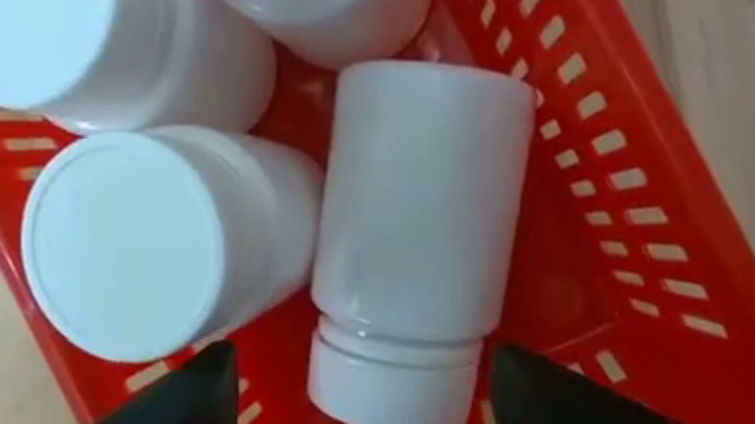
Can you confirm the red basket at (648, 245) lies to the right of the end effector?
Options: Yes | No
Yes
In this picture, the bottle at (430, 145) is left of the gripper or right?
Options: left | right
right
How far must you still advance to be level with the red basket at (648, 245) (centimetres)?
1.5 cm
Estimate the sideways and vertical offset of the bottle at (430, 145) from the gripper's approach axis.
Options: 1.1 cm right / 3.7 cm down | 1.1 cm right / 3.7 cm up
1.1 cm right / 3.7 cm up
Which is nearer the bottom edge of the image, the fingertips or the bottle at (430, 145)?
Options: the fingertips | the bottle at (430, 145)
the fingertips
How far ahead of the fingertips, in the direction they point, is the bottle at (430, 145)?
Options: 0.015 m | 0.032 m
0.015 m
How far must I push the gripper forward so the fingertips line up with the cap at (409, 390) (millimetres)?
9 mm
